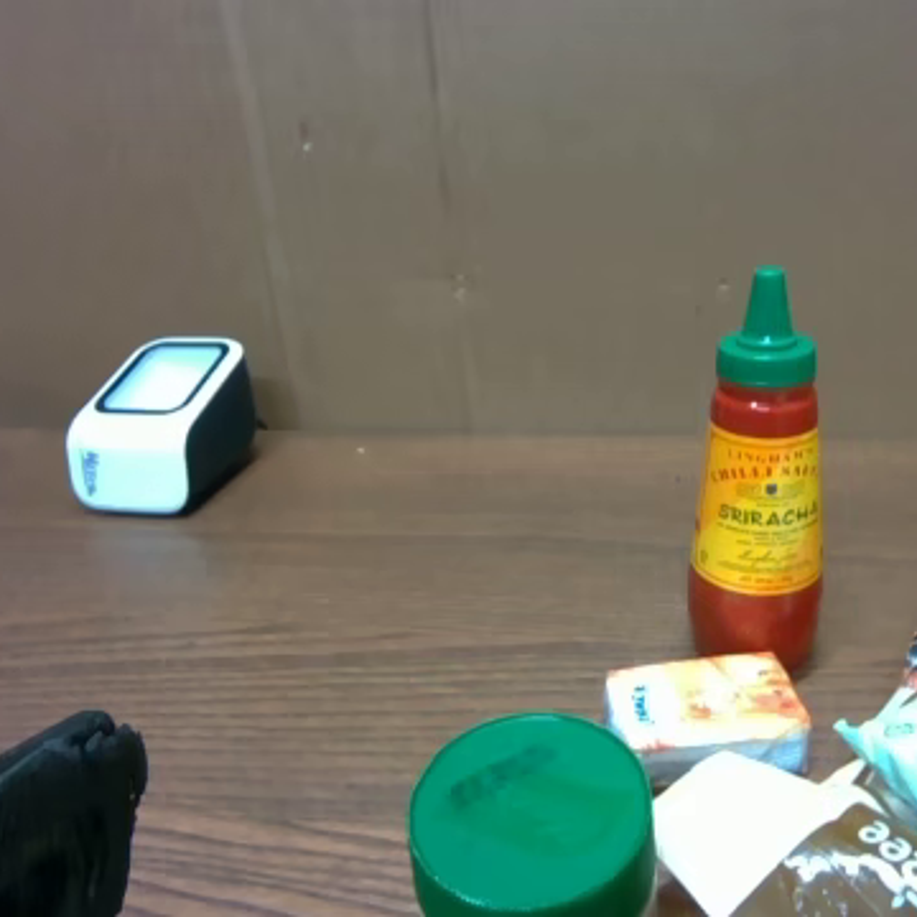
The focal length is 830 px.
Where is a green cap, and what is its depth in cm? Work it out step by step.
Position in the image: (531, 806)
Endpoints: (411, 815), (650, 815)
Apparent size = 650 - 411 = 239 px
True size ~ 6.2 cm
Depth = focal length * true size / apparent size = 830 * 6.2 / 239 = 21.5 cm
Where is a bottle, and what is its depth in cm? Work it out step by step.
Position in the image: (757, 536)
Endpoints: (706, 458), (817, 472)
Apparent size = sqrt((817 - 706)**2 + (472 - 458)**2) = 112 px
True size ~ 4.7 cm
Depth = focal length * true size / apparent size = 830 * 4.7 / 112 = 34.8 cm
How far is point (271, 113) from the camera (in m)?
0.578
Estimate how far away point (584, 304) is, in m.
0.600
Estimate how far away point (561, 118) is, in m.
0.549
